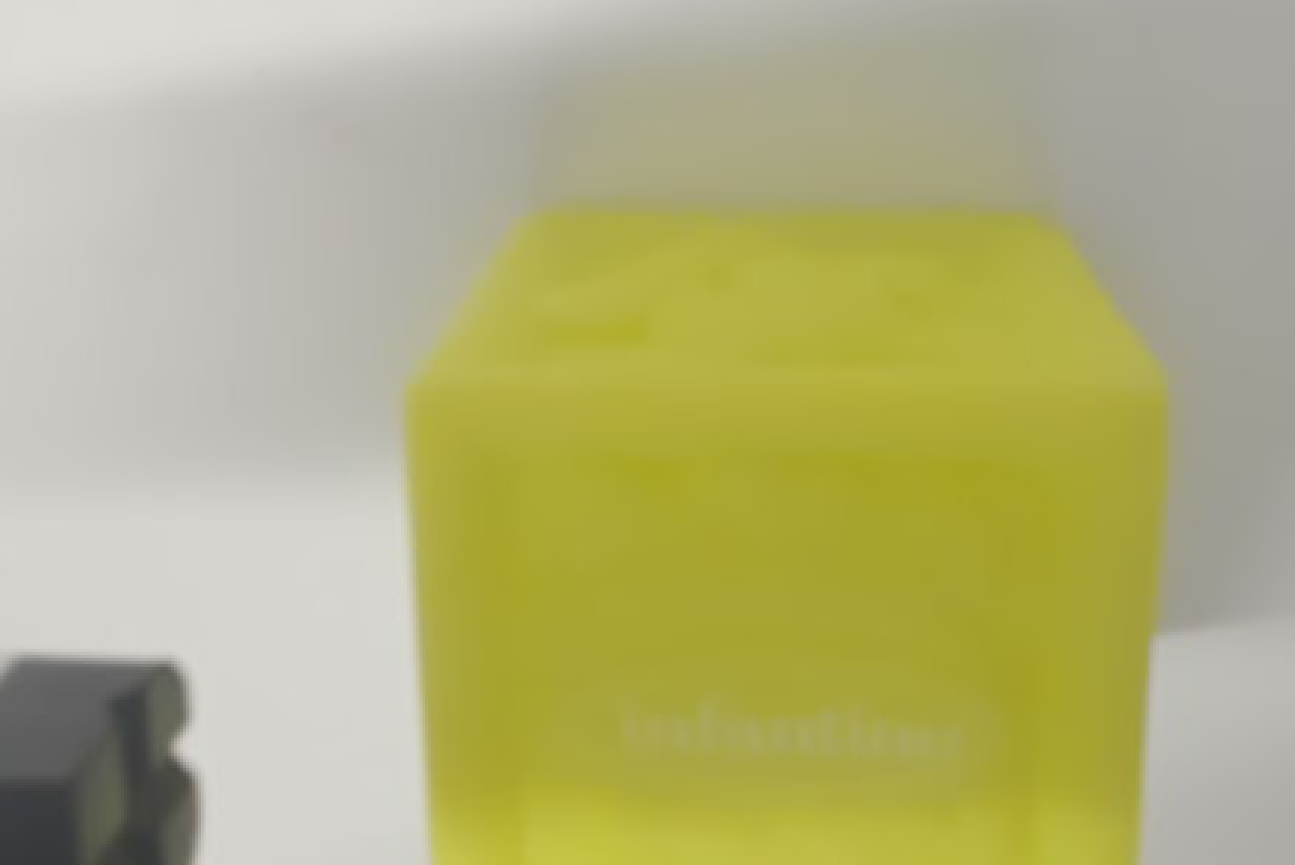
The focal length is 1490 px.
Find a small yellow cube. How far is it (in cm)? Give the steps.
Location: (789, 491)
Edge pixels: (420, 615), (1151, 615)
Apparent size = 1151 - 420 = 731 px
Actual size ≈ 5.8 cm
Distance from the camera = focal length · actual size / apparent size = 1490 · 5.8 / 731 = 11.8 cm
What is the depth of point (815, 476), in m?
0.113
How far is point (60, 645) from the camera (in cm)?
16.9
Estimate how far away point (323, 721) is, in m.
0.173
